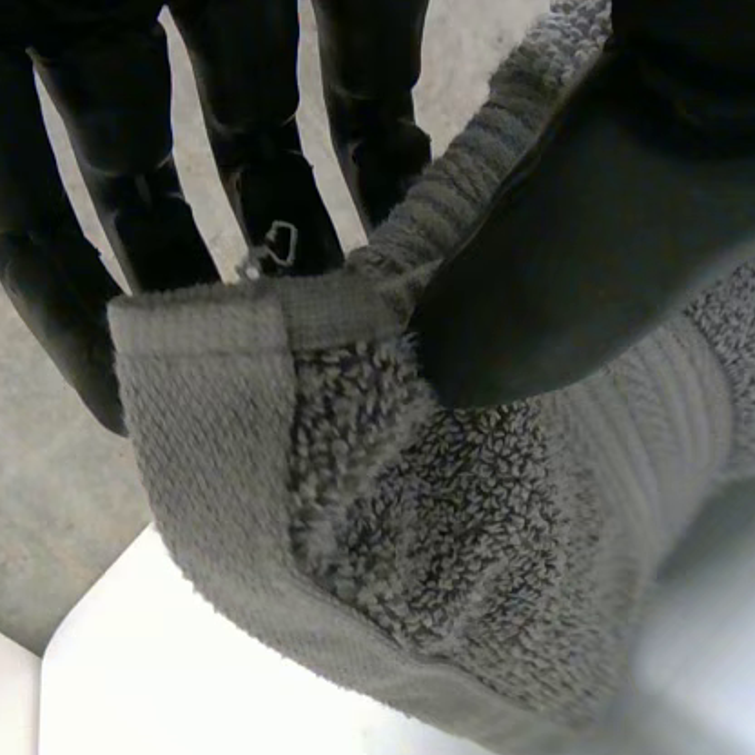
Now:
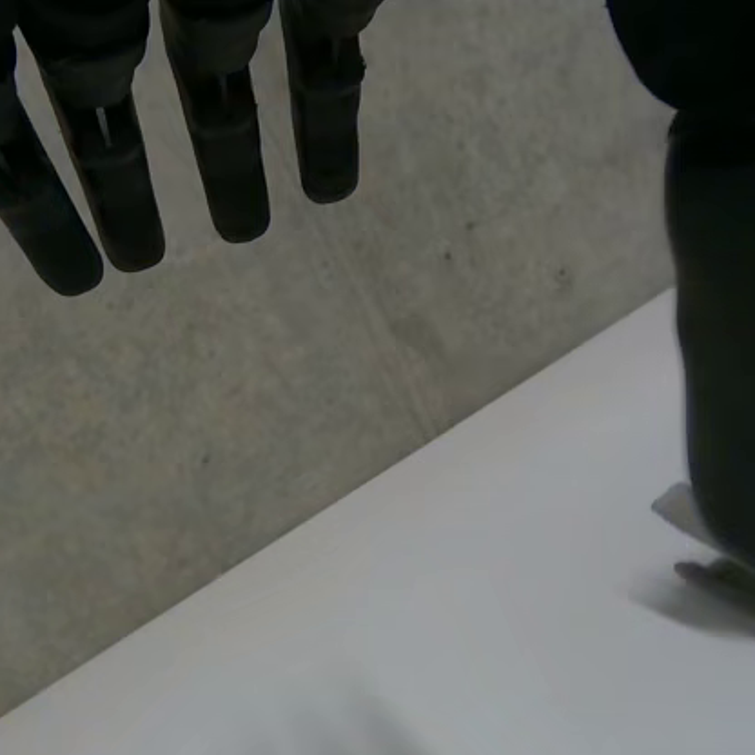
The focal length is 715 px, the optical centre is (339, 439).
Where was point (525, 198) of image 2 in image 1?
out of view
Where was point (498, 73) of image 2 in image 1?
out of view
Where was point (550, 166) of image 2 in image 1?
out of view
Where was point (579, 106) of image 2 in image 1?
out of view
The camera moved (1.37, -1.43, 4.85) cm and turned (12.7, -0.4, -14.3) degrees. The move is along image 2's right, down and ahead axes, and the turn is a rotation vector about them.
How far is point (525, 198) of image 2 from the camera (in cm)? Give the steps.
Same point in image 1: out of view, so can't triangulate
Depth by eye ~ 73.4 cm
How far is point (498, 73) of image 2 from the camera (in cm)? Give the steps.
Same point in image 1: out of view, so can't triangulate
Depth by eye ~ 71.1 cm
